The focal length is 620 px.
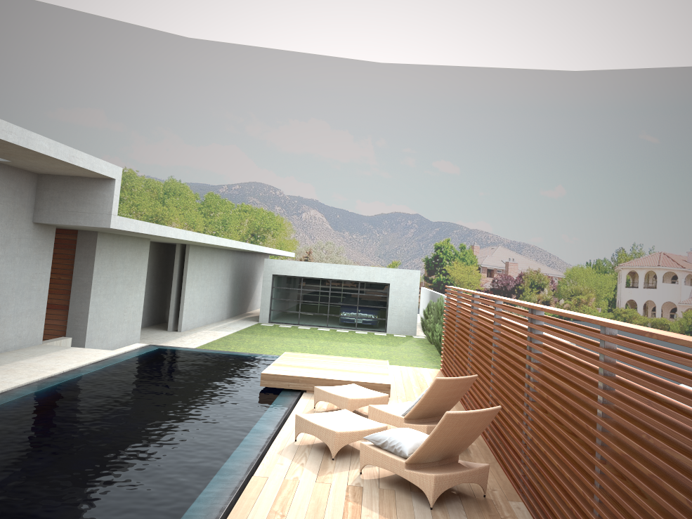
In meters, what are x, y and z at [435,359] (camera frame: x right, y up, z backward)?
(2.76, -3.07, -19.36)

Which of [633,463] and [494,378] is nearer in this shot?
[633,463]

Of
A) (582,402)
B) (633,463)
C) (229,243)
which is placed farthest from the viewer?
(229,243)

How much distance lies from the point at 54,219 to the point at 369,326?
56.4 feet

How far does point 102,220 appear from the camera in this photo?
453 inches

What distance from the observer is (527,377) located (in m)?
5.92

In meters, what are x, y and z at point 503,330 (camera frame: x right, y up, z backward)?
(1.74, -0.78, -6.95)

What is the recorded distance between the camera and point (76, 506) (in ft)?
16.0

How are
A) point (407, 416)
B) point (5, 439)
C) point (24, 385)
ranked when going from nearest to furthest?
point (5, 439), point (407, 416), point (24, 385)

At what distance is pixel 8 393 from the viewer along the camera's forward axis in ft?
27.0

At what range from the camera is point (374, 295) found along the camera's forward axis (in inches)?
1065

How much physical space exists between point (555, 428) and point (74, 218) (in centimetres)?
966

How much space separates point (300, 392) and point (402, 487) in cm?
409

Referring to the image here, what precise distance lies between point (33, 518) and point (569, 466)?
3817 millimetres

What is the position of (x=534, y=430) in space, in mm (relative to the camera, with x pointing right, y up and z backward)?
(1607, -1452, -5415)

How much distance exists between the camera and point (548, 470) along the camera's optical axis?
5154 mm

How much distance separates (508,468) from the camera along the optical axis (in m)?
6.32

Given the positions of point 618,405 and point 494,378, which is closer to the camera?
point 618,405

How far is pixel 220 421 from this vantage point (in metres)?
7.66

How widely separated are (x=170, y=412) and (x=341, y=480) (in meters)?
2.95

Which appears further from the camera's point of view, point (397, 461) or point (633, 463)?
point (397, 461)

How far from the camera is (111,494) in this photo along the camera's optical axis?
16.9 ft

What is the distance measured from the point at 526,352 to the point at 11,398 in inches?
249
